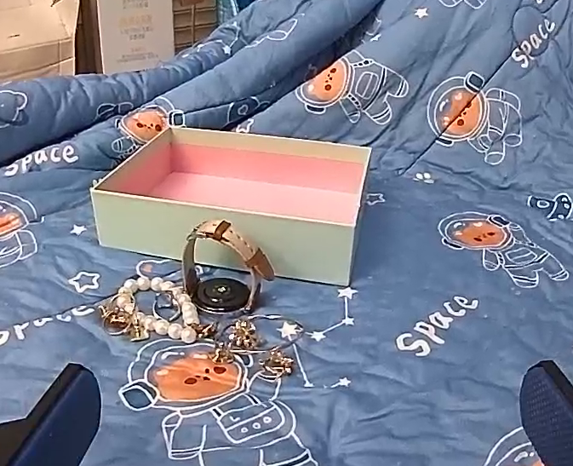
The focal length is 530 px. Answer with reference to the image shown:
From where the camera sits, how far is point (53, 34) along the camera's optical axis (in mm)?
1231

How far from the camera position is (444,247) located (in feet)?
1.319

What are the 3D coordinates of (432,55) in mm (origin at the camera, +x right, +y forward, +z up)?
(152, 508, 184)

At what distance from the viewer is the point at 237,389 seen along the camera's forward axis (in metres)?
0.274

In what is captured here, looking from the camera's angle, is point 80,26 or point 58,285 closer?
point 58,285

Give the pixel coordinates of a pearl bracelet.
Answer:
[164,309]

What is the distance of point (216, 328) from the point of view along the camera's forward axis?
32.1 cm

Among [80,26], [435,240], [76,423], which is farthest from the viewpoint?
[80,26]

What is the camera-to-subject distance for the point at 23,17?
125.0cm

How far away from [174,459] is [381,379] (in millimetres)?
121

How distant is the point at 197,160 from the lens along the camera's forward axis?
0.507m

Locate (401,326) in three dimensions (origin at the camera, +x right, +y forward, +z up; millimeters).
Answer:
(72, 323, -60)

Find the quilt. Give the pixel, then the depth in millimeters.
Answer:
[563,262], 378 millimeters

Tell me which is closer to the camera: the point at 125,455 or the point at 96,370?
the point at 125,455

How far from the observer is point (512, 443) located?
23.9cm

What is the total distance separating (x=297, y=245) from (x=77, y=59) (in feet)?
4.075

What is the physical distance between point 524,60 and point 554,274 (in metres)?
0.258

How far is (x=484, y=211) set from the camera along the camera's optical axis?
18.01 inches

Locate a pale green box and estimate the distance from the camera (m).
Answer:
(146, 223), 0.376 m

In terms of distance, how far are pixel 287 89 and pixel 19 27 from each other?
1052mm
